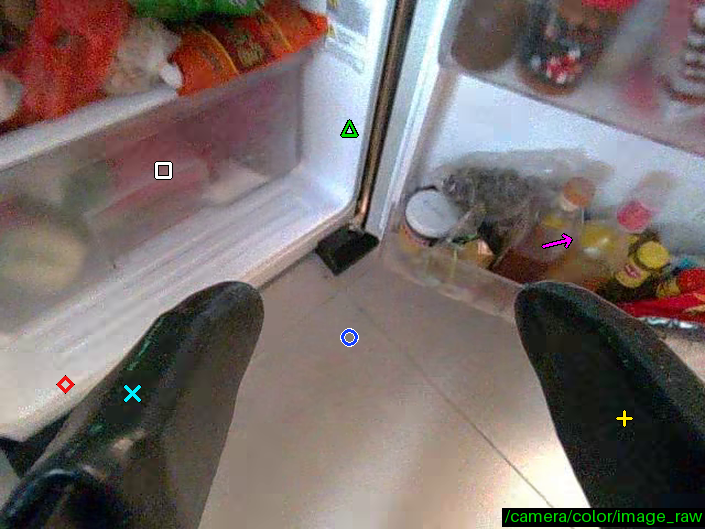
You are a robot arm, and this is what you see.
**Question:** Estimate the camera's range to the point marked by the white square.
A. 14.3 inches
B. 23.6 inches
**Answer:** B

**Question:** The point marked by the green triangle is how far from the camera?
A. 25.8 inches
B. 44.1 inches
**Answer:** A

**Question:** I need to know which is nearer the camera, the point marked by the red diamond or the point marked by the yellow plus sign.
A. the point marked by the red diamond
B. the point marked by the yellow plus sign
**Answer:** B

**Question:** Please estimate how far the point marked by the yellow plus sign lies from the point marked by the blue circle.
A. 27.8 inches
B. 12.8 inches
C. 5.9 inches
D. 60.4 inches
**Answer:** A

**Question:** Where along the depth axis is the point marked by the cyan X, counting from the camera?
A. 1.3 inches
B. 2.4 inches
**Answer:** B

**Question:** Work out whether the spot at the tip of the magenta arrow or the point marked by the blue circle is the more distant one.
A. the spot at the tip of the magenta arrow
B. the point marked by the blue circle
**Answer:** B

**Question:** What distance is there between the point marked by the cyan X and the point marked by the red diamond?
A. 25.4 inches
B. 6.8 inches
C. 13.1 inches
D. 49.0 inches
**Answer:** A

